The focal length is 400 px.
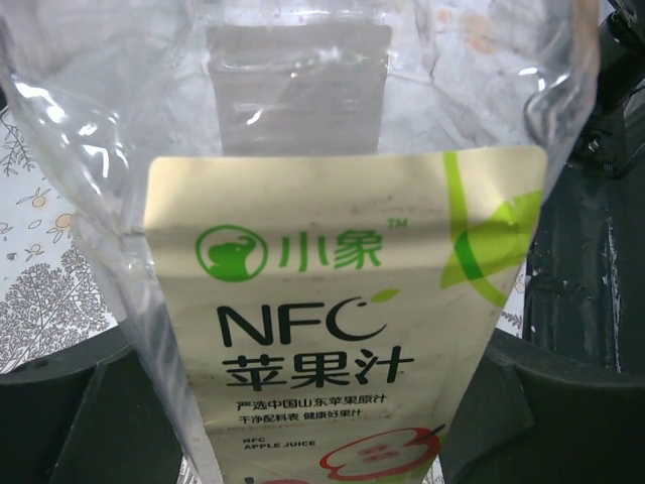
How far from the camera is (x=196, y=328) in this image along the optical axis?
63 mm

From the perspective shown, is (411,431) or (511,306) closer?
(411,431)

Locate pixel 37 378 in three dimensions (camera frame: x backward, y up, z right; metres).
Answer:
(-0.062, -0.021, -0.044)

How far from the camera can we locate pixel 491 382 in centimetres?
8.1

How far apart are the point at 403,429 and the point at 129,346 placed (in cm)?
6.2

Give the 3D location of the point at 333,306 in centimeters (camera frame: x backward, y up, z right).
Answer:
(-6.2, -0.9, 0.3)

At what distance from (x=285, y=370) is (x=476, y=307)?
34 millimetres

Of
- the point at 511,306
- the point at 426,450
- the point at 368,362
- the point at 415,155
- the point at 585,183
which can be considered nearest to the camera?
the point at 415,155

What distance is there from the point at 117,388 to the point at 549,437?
8.1 centimetres

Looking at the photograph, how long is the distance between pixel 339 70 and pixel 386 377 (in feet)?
0.173

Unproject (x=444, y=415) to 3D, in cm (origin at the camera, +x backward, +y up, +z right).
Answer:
(-8.4, -3.6, 2.8)

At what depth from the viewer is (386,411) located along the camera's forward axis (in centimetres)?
7.9

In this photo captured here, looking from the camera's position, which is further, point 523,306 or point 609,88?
point 609,88

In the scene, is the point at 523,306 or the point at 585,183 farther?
the point at 585,183

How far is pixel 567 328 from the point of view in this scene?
0.285 metres

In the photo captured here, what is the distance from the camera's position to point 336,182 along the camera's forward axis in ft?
0.165

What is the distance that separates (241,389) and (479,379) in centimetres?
5.1

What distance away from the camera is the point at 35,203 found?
0.267m

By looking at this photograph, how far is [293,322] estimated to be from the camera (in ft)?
0.206

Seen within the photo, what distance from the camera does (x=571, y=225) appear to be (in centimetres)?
32.4

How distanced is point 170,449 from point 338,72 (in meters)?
0.105

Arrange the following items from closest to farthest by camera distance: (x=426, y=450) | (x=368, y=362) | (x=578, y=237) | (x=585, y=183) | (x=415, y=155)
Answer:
(x=415, y=155) < (x=368, y=362) < (x=426, y=450) < (x=578, y=237) < (x=585, y=183)

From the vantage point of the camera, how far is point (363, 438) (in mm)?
83
